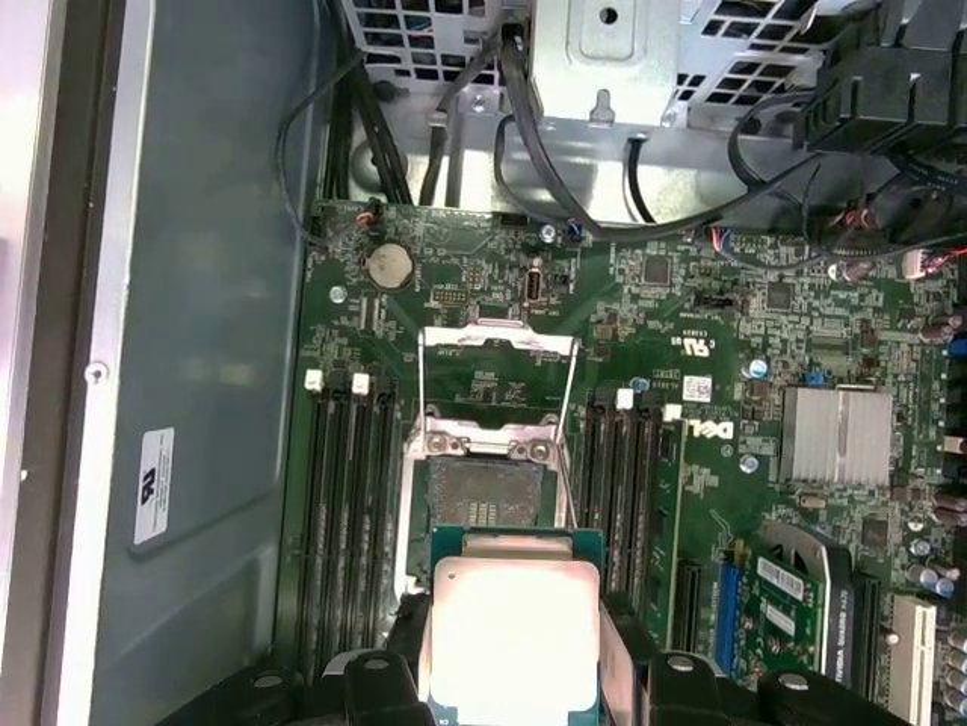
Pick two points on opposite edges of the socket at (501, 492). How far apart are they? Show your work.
Actual size: about 5.2 cm
Endpoints: (428, 492), (544, 492)
Size in the image = 544 - 428 = 116 px
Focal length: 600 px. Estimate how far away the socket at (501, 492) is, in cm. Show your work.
Depth = focal length * actual size / size in the image = 600 * 5.2 / 116 = 26.9 cm
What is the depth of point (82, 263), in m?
0.126
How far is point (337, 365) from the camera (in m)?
0.275
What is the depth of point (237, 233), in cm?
21.0
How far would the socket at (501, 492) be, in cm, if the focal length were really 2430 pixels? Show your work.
Depth = focal length * actual size / size in the image = 2430 * 5.2 / 116 = 108.9 cm
